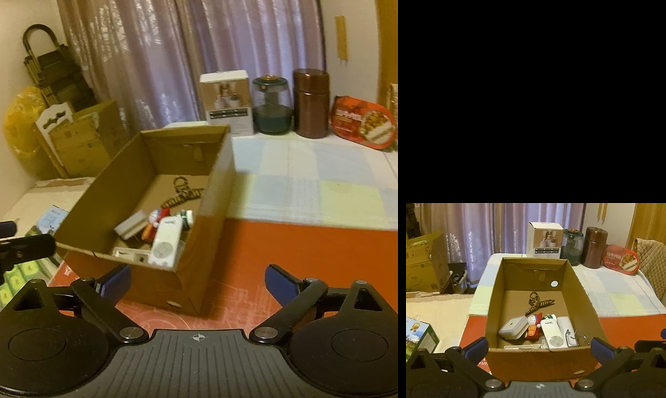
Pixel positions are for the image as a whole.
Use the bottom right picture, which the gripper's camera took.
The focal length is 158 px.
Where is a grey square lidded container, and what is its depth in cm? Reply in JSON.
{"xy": [513, 327], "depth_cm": 35.3}
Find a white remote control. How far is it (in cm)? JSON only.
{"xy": [552, 335], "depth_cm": 35.9}
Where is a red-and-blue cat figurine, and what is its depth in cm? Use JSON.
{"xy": [534, 324], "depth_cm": 38.7}
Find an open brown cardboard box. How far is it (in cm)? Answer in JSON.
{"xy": [544, 362], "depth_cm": 24.9}
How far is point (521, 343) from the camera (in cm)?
38.5
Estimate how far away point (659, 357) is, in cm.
7.0
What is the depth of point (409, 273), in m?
0.848
